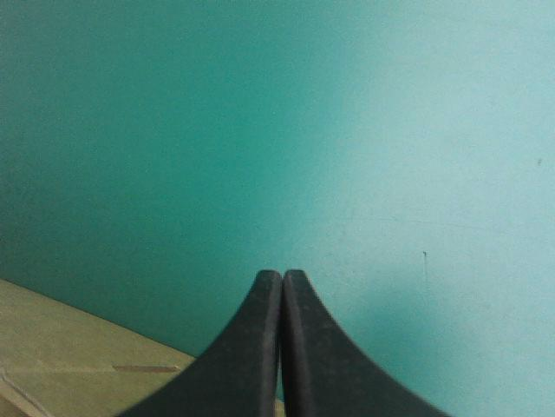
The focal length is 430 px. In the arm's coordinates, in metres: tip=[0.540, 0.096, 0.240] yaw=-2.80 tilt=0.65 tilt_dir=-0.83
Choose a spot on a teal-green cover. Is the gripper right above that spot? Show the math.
Teal-green cover: pixel (364, 130)
Going straight down, the gripper lands at: (349, 296)
Error right in the image ≈ 0.013 m
Error up in the image ≈ 0.111 m
Image right, in the arm's axes = (cos(yaw), sin(yaw)) = (cos(-2.80), sin(-2.80)) = (-0.942, -0.335)
Image up, in the arm's axes = (-sin(yaw), cos(yaw)) = (0.335, -0.942)
Move = error right × image right + error up × image up = 0.013 × (-0.942, -0.335) + 0.111 × (0.335, -0.942) = (0.025, -0.109) m
Target = tip + move = (0.540, 0.096) + (0.025, -0.109) = (0.565, -0.013) m
Length of the move = √(0.025² + (-0.109)²) = 0.112 m
Lined up (within 0.02 m)? 0.112 ≥ 0.02, so no
